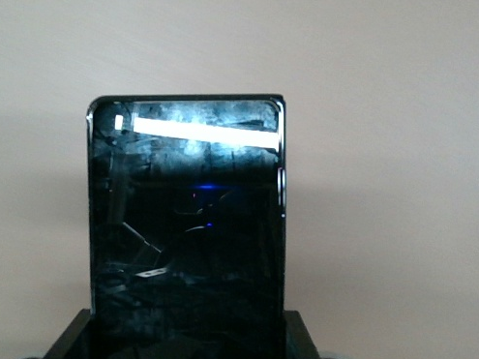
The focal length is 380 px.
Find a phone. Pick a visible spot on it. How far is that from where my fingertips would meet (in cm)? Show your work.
Where the fingertips would meet: at (189, 324), depth ≈ 16.4 cm
Phone: at (187, 168), depth ≈ 12.9 cm
Forward = object depth − fingertip depth = 12.9 − 16.4 = -3.5 cm
Right of the fingertips ≈ 0.1 cm
Down from the fingertips ≈ -6.7 cm
Total distance = √(forward² + right² + down²) = √((-3.5)² + 0.1² + (-6.7)²) = 7.6 cm
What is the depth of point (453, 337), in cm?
26.3
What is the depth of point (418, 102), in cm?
23.7
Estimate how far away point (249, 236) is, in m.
0.131
